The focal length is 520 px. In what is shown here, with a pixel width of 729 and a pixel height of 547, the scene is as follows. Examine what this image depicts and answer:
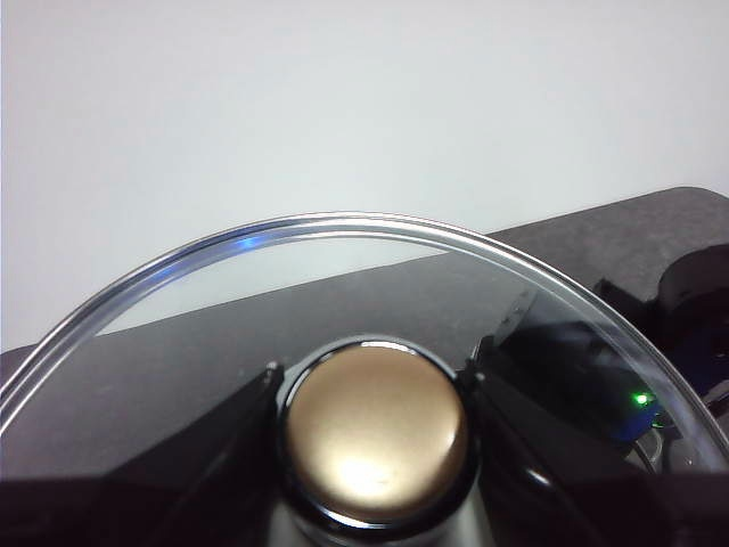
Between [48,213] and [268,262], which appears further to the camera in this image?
[268,262]

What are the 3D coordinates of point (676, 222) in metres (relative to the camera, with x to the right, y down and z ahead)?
(0.600, -0.102, 1.030)

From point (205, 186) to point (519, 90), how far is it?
559mm

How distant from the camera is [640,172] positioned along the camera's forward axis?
1.109m

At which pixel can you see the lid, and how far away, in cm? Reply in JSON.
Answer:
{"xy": [341, 234], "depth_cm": 20.2}

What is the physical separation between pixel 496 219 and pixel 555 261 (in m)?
0.153

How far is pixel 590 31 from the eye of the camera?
0.904 m

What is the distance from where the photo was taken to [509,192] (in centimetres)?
100.9

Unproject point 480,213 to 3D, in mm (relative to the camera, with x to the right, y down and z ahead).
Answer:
(209, -119, 1009)

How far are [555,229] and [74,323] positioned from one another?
0.991 meters

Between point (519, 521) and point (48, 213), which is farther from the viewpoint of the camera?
point (48, 213)

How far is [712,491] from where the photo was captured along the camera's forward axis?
5.7cm

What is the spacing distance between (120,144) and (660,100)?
98.5 cm

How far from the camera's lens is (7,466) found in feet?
2.042

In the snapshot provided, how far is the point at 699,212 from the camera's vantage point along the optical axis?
3.485 ft

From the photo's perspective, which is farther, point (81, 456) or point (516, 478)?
point (81, 456)

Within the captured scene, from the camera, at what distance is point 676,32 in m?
0.964

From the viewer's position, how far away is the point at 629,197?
1.133 metres
